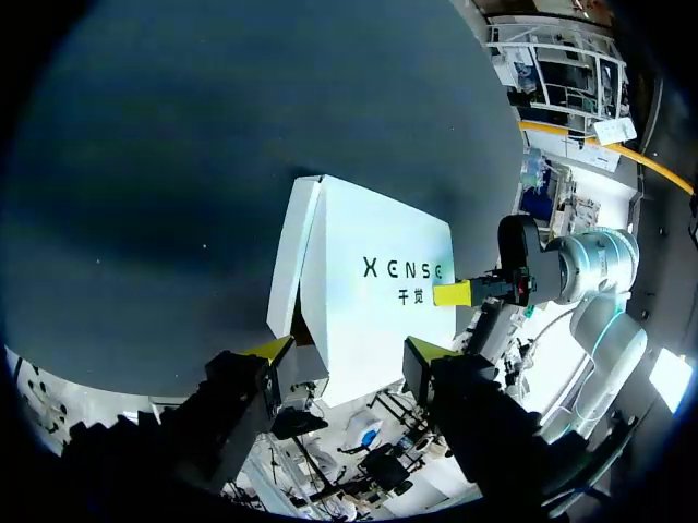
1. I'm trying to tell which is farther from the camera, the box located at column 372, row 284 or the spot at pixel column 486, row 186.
the spot at pixel column 486, row 186
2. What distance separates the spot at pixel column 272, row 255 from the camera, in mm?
195 millimetres
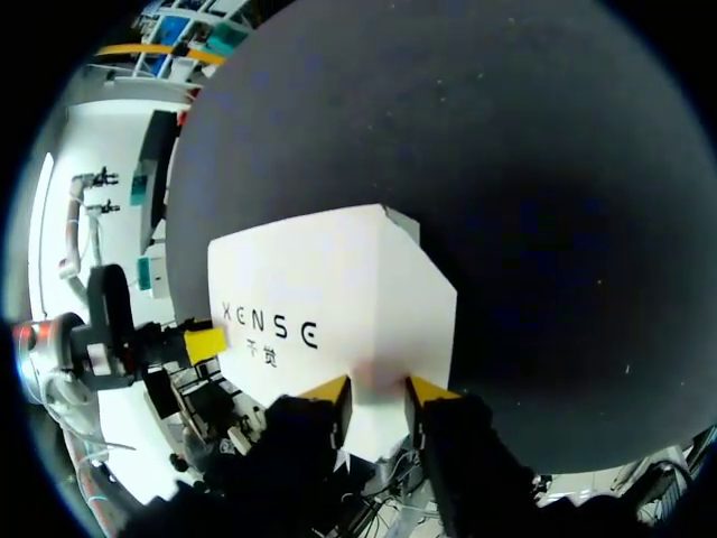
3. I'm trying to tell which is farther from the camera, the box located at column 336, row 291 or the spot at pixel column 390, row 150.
the spot at pixel column 390, row 150
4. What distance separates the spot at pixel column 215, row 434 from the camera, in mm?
1769 millimetres
